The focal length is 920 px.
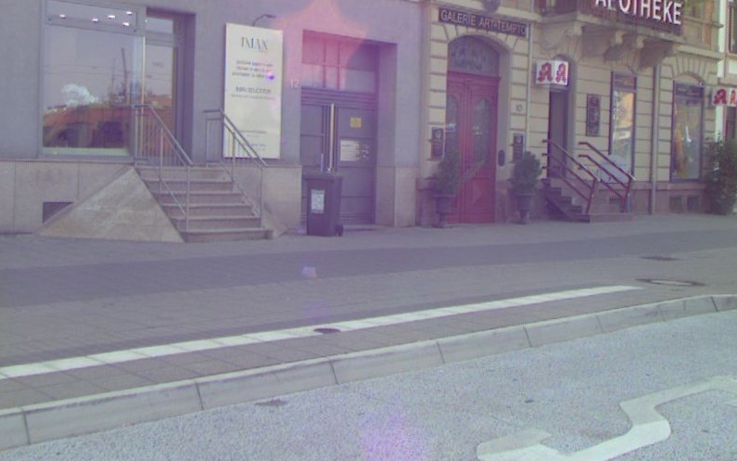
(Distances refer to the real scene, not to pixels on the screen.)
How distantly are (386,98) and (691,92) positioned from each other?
11617 millimetres

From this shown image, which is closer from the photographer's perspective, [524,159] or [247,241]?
[247,241]

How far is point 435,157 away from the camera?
62.6ft

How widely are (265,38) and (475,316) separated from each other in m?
9.79

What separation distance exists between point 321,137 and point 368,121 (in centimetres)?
134

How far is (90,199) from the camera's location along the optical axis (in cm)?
1341

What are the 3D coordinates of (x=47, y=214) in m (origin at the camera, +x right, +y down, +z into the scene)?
(-4.76, -0.22, 13.31)

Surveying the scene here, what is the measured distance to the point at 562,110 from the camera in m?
23.1

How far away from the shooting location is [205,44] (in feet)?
49.6

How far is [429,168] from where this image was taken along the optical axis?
18.9m

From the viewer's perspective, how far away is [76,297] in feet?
26.2

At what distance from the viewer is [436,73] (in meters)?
18.8

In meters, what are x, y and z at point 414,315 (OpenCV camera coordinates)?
(0.35, 0.63, 7.28)

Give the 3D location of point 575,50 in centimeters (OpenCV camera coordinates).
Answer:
(497, -420, 2257)

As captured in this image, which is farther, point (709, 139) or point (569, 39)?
point (709, 139)

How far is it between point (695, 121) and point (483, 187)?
9.95 m

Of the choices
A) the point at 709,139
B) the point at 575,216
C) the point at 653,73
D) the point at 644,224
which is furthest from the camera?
the point at 709,139

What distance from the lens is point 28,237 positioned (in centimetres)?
1232

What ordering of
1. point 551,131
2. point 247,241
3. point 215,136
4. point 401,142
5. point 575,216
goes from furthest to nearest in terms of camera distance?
1. point 551,131
2. point 575,216
3. point 401,142
4. point 215,136
5. point 247,241

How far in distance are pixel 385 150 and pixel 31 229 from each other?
25.8ft

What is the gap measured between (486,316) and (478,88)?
1371 cm

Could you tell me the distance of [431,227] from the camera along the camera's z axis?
704 inches

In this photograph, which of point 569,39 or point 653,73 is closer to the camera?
point 569,39
